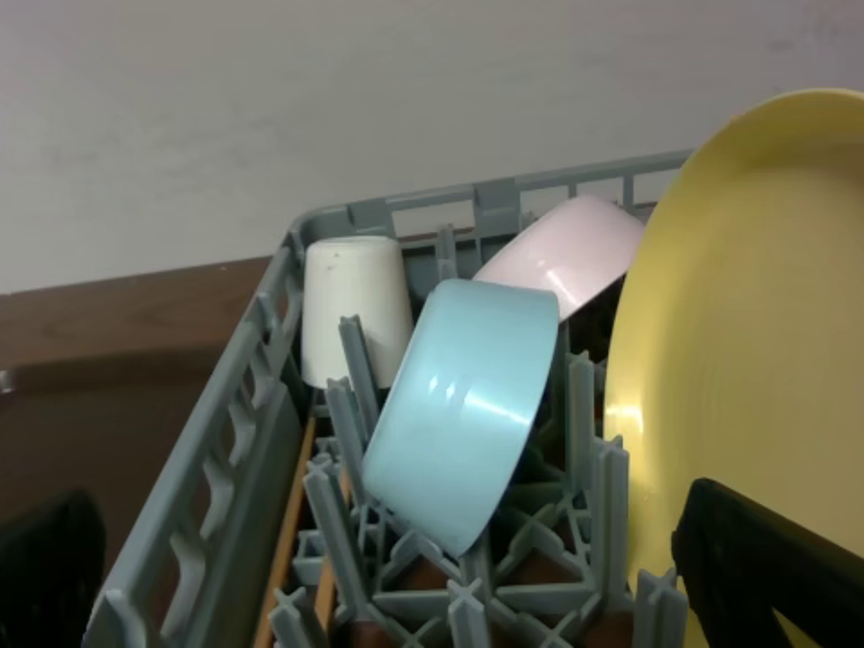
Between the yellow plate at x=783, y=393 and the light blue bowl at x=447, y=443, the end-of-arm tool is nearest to the light blue bowl.
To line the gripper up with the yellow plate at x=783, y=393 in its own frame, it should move 13.3 cm to the right and 3.0 cm down.
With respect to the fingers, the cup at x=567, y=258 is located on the right.
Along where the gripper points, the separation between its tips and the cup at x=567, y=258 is 20.2 cm.
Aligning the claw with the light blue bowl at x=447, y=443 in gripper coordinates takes 2.3 cm to the right and 5.3 cm down.
